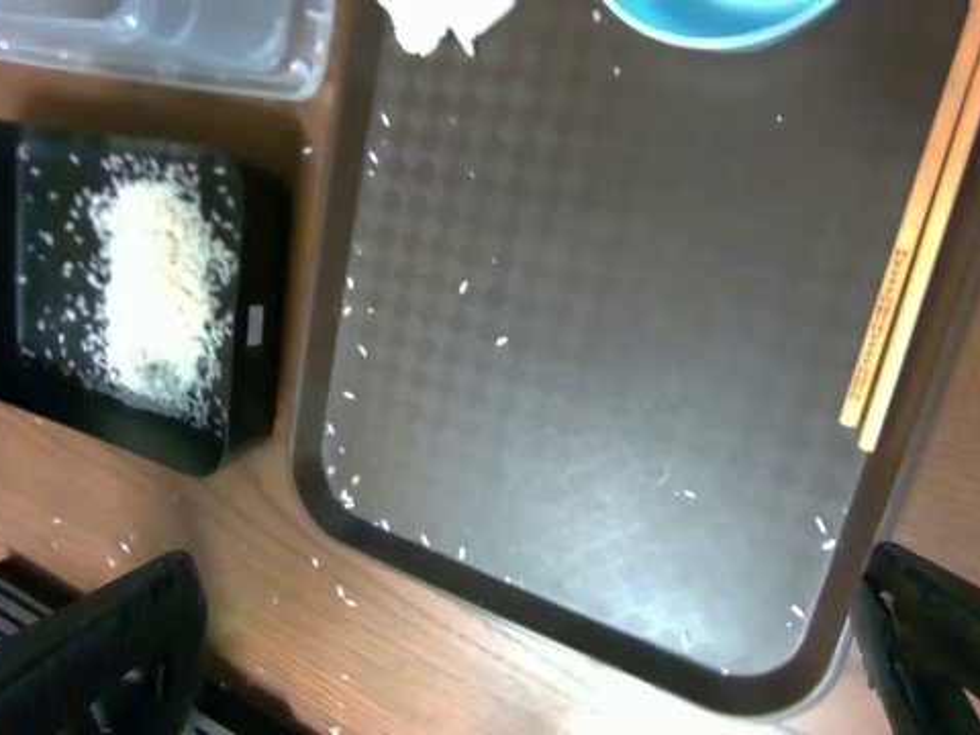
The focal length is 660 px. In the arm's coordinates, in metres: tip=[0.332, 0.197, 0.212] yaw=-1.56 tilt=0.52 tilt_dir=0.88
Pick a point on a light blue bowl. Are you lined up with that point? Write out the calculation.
Light blue bowl: pixel (725, 33)
Where the gripper would land: (716, 397)
Offset right in the image ≈ 0.004 m
Offset up in the image ≈ 0.142 m
Image right, in the arm's axes = (cos(yaw), sin(yaw)) = (cos(-1.56), sin(-1.56)) = (0.011, -1.000)
Image up, in the arm's axes = (-sin(yaw), cos(yaw)) = (1.000, 0.011)
Move = offset right × image right + offset up × image up = 0.004 × (0.011, -1.000) + 0.142 × (1.000, 0.011) = (0.142, -0.002) m
New position = tip + move = (0.332, 0.197) + (0.142, -0.002) = (0.474, 0.195) m
Length of the move = √(0.142² + (-0.002)²) = 0.142 m
Lined up (within 0.02 m)? 0.142 ≥ 0.02, so no
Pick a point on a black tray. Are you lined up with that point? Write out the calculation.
Black tray: pixel (650, 190)
Where the gripper would land: (716, 397)
Offset right in the image ≈ -0.032 m
Offset up in the image ≈ 0.092 m
Image right, in the arm's axes = (cos(yaw), sin(yaw)) = (cos(-1.56), sin(-1.56)) = (0.011, -1.000)
Image up, in the arm's axes = (-sin(yaw), cos(yaw)) = (1.000, 0.011)
Move = offset right × image right + offset up × image up = -0.032 × (0.011, -1.000) + 0.092 × (1.000, 0.011) = (0.092, 0.033) m
New position = tip + move = (0.332, 0.197) + (0.092, 0.033) = (0.424, 0.230) m
Length of the move = √(0.092² + 0.033²) = 0.098 m
Lined up (within 0.02 m)? 0.098 ≥ 0.02, so no
